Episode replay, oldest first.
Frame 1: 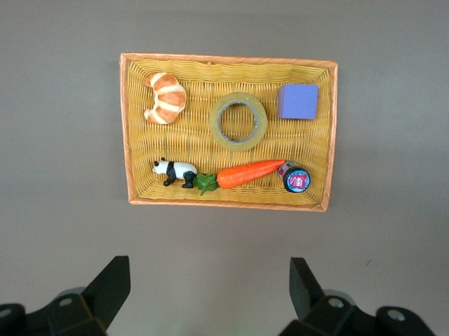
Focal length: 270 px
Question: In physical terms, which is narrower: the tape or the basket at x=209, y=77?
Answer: the tape

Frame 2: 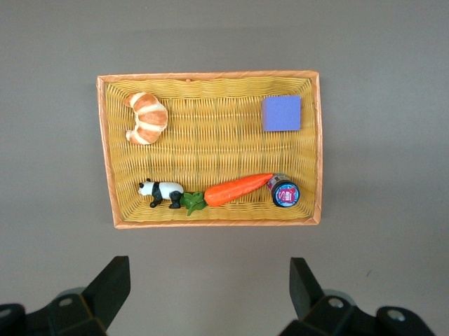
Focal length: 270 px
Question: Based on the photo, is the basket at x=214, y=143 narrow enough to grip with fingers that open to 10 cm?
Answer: no

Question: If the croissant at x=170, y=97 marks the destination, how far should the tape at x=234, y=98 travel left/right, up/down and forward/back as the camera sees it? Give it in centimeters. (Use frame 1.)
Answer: left by 12.0 cm / up by 0.1 cm / back by 0.0 cm

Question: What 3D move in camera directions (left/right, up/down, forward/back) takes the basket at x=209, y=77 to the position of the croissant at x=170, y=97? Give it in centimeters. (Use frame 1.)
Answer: left by 7.0 cm / down by 4.8 cm / back by 2.8 cm

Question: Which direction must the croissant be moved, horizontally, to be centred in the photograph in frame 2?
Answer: right

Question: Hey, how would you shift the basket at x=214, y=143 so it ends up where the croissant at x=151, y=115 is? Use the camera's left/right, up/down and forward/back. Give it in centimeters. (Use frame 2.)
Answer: left by 11.2 cm / up by 4.6 cm / back by 5.5 cm

